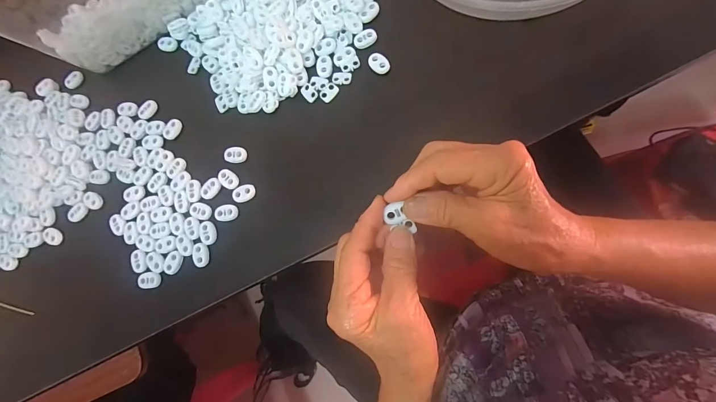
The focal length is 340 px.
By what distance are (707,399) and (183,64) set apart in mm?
485

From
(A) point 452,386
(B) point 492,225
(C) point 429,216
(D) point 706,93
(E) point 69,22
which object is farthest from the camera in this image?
(D) point 706,93

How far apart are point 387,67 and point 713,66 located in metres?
1.013

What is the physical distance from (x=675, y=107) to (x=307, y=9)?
3.487 ft

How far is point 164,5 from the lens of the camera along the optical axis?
0.346 meters

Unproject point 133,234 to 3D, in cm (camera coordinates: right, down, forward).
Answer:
(-21.9, 3.3, 33.0)

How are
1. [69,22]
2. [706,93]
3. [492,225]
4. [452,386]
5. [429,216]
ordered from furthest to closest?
[706,93]
[69,22]
[452,386]
[429,216]
[492,225]

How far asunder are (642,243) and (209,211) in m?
0.336

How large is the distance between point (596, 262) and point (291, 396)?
102.6cm

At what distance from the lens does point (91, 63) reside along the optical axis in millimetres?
361

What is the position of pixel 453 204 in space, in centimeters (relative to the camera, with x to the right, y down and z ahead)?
(6.0, 0.2, 21.2)

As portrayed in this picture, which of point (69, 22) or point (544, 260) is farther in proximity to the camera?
point (69, 22)

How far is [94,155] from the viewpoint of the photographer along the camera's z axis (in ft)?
1.164

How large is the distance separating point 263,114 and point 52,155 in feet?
0.775

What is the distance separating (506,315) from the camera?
320mm

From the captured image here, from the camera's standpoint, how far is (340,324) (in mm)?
211

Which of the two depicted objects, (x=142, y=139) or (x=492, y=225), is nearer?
(x=492, y=225)

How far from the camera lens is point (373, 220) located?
9.02 inches

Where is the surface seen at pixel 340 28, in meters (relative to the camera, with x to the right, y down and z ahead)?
(-0.017, -0.165, 0.322)

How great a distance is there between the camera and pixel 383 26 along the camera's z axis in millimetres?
320

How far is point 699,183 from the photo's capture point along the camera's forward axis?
1.628 feet

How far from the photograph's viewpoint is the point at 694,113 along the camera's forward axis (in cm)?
90.7

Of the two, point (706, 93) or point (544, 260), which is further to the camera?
point (706, 93)
